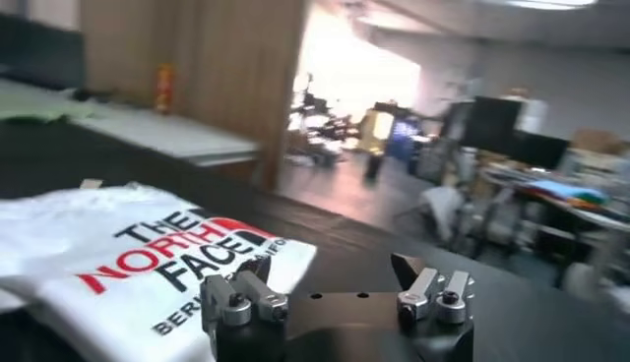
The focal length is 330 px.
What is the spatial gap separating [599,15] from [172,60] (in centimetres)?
602.4

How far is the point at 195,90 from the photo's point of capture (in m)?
1.644

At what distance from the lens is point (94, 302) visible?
0.226m

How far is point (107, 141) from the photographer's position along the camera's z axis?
637 millimetres

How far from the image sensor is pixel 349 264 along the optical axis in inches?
16.27

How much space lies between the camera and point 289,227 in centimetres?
47.0

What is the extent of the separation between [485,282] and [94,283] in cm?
46.7

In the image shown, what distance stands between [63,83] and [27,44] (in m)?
0.182

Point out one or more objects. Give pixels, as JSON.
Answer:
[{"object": "shirt", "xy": [128, 256]}]

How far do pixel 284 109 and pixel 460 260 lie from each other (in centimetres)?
112.6

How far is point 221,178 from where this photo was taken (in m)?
0.598

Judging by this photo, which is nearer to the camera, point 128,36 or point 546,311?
point 546,311

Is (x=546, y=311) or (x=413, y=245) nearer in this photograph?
(x=546, y=311)

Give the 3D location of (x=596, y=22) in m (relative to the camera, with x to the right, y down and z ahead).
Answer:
(4.137, -2.423, 4.756)

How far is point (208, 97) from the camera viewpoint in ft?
5.318

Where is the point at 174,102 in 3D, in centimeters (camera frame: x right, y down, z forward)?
(-74.5, -43.5, 168.9)

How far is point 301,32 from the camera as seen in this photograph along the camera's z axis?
1.389 metres

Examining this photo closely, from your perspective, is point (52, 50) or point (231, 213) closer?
point (231, 213)
